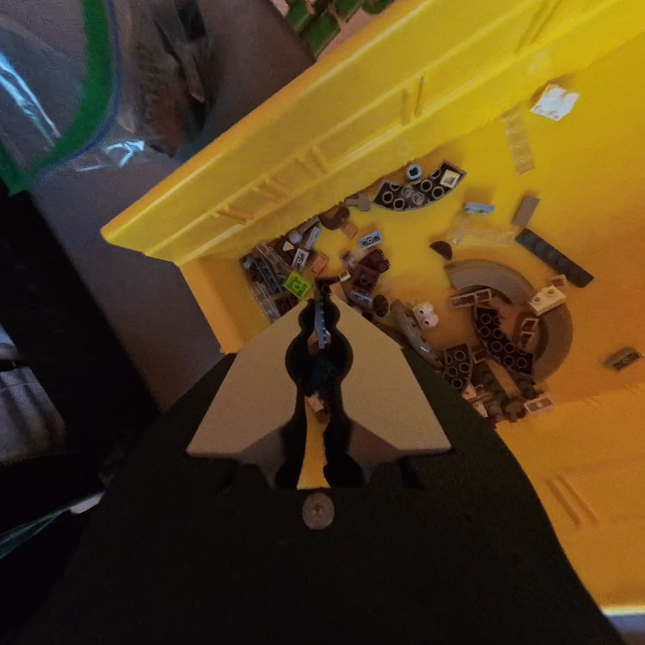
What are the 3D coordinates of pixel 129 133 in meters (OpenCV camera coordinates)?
(-0.107, -0.104, 0.149)

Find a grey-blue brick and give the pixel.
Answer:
[321, 326]

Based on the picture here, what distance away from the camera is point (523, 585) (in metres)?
0.042

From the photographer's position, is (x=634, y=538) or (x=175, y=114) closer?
(x=634, y=538)

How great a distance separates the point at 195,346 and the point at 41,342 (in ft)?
0.482

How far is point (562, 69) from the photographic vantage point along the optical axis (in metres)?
0.133

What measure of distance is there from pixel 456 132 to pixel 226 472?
190 millimetres

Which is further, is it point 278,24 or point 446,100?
point 278,24

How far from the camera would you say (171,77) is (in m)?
0.152

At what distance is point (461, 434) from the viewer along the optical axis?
0.222ft

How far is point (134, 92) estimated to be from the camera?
0.141 metres

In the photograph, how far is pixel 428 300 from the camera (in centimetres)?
18.4

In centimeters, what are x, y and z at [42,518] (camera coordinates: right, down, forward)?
(-26.5, 18.6, 25.6)

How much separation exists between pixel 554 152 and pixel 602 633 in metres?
0.200

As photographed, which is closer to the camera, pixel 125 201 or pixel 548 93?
pixel 548 93

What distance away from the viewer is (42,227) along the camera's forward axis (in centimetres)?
23.9

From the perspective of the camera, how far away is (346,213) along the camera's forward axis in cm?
17.8

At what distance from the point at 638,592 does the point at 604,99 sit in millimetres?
222
